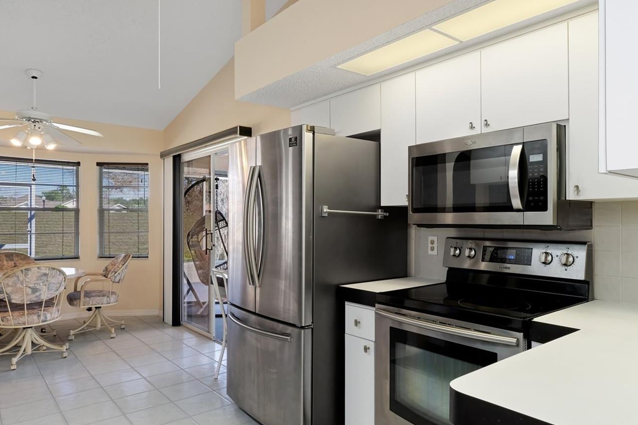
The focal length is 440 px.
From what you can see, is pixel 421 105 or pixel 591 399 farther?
pixel 421 105

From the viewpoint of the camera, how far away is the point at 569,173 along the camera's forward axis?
182 cm

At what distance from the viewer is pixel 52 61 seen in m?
4.44

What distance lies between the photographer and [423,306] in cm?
199

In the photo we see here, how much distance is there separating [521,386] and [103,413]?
9.99ft

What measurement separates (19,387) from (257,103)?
295 centimetres

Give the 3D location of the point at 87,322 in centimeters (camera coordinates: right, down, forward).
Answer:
(-266, 128, 522)

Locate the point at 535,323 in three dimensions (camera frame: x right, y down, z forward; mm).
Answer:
(801, 410, 1580)

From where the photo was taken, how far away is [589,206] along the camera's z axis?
2.00 m

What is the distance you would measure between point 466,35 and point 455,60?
13cm

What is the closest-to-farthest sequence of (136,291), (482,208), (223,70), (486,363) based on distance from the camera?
(486,363) < (482,208) < (223,70) < (136,291)

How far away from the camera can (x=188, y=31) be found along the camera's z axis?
4.29 metres

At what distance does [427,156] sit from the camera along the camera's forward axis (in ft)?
7.76

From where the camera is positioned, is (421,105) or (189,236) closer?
(421,105)

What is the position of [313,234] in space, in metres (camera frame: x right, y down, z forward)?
(-0.03, 0.13, 2.52)

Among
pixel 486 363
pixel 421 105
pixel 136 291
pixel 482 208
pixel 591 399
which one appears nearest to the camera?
pixel 591 399

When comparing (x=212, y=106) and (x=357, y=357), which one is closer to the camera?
(x=357, y=357)

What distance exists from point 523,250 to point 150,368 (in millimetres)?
3328

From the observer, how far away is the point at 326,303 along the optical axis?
8.41 ft

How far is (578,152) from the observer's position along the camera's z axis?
179cm

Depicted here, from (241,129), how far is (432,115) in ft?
7.87

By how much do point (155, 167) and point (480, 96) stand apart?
200 inches

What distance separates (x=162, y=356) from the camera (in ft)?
14.2
